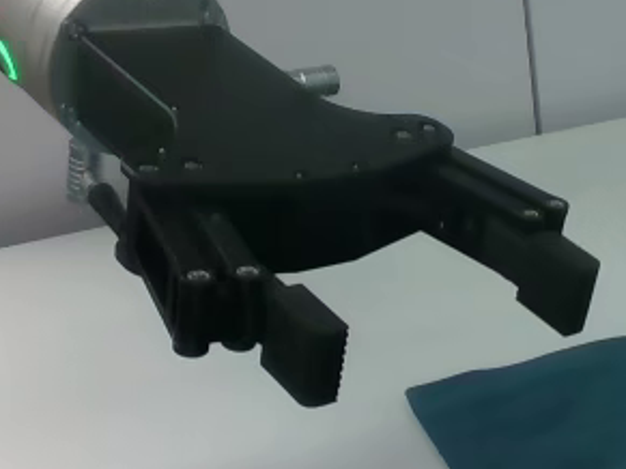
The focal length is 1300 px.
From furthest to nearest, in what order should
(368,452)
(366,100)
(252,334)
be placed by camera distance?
(366,100)
(368,452)
(252,334)

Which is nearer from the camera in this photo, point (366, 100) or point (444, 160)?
point (444, 160)

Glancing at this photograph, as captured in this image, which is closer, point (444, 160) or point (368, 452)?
point (444, 160)

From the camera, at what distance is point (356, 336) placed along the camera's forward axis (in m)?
0.62

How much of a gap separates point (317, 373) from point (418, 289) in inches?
15.53

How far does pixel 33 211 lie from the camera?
838 millimetres

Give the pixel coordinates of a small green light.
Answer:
(3, 57)

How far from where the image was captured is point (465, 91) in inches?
33.24

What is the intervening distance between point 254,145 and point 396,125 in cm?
3.8

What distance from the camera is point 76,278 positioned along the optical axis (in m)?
0.74

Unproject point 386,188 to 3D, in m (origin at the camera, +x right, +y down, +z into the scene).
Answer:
(0.017, -0.011, 0.313)

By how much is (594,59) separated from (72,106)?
554mm

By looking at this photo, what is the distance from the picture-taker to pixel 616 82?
85.2cm

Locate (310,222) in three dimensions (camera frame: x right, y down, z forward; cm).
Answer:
(-0.1, -0.3, 30.8)

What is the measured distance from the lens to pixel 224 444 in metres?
0.55

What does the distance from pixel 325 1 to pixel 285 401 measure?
1.054ft

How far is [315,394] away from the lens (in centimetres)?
26.9

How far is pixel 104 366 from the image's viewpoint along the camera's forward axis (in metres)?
0.64
